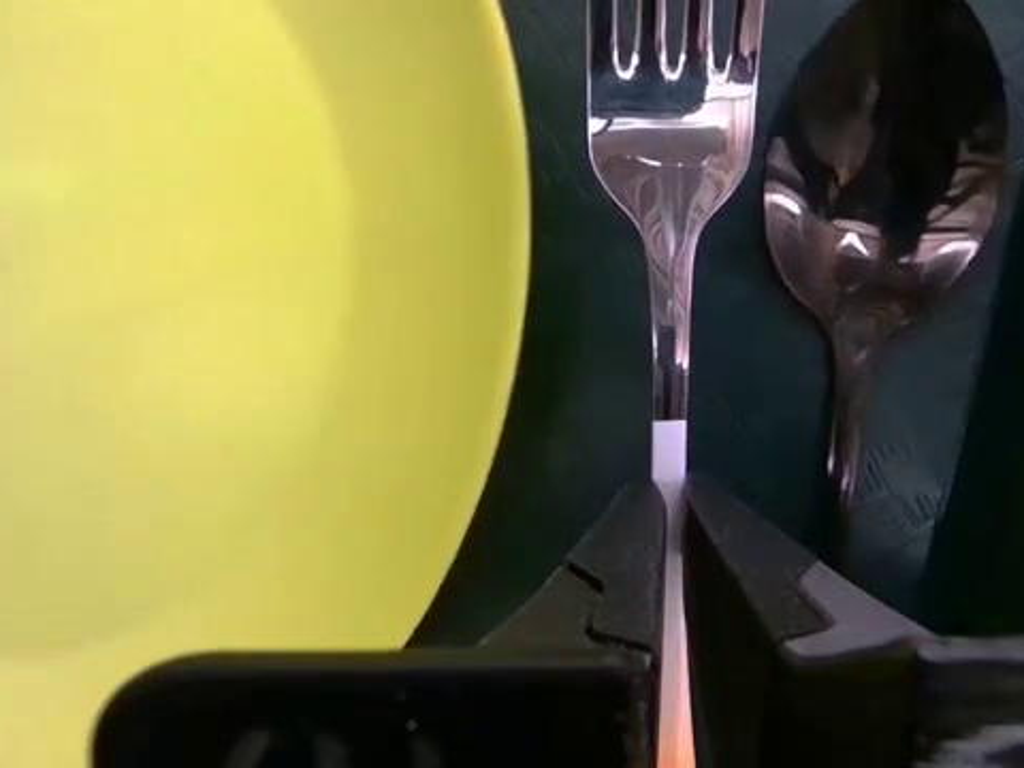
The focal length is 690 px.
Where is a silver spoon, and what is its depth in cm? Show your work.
Pixel: (884, 180)
Opposite edges: (766, 209), (954, 283)
Span in the image = sqrt((954 - 766)**2 + (283 - 209)**2) = 202 px
True span ~ 3.4 cm
Depth = focal length * true span / span in the image = 690 * 3.4 / 202 = 11.6 cm
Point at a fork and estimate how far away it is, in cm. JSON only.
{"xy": [670, 103], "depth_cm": 9.9}
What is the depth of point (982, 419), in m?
0.12
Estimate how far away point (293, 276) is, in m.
0.14
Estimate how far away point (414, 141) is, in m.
0.13
